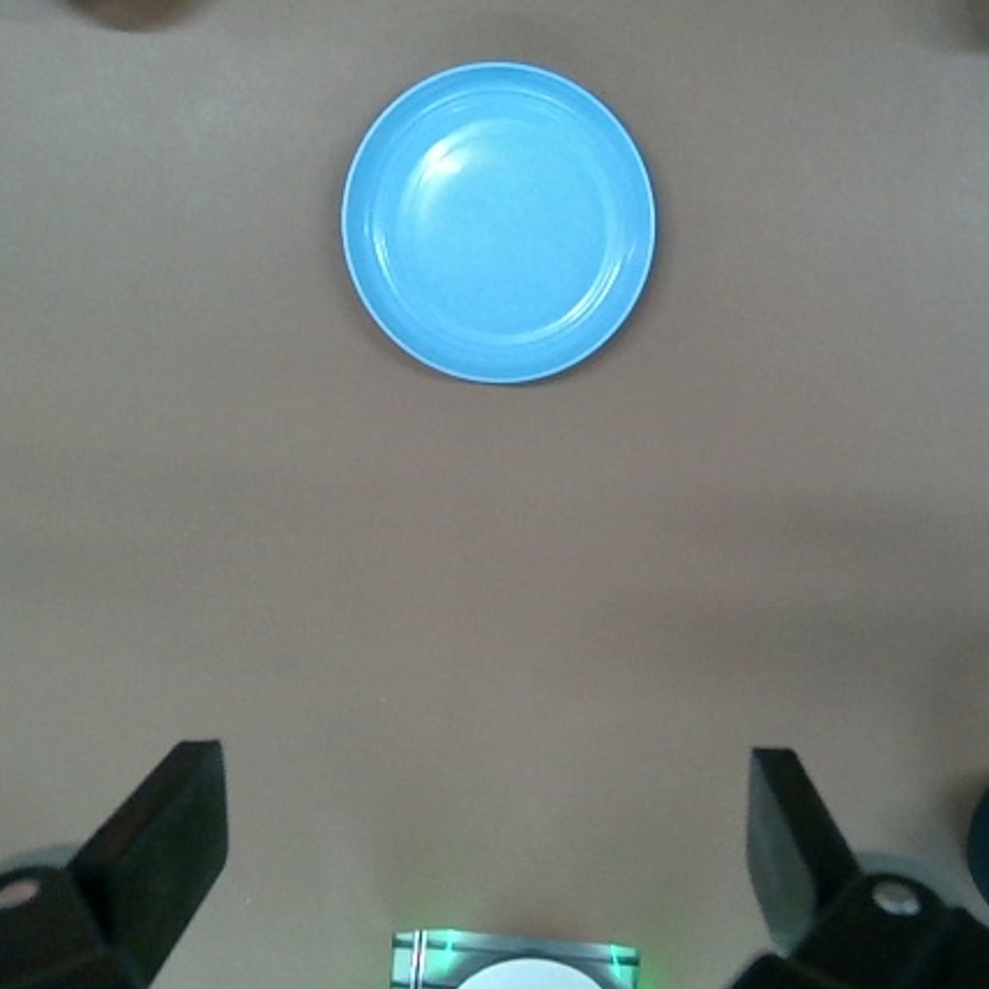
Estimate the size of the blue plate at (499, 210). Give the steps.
Actual size ≈ 19.8 cm
Opposite edges: (387, 110), (610, 333)
Size in the image = √((610 - 387)² + (333 - 110)²) = 315 px
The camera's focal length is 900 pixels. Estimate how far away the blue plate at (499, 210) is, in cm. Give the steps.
Depth = focal length × actual size / size in the image = 900 × 19.8 / 315 = 56.6 cm
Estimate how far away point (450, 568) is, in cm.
63.4
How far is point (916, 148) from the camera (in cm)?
57.9
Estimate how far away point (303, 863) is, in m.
0.681
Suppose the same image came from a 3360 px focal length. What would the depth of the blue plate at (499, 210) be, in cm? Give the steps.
Depth = focal length × actual size / size in the image = 3360 × 19.8 / 315 = 211.2 cm
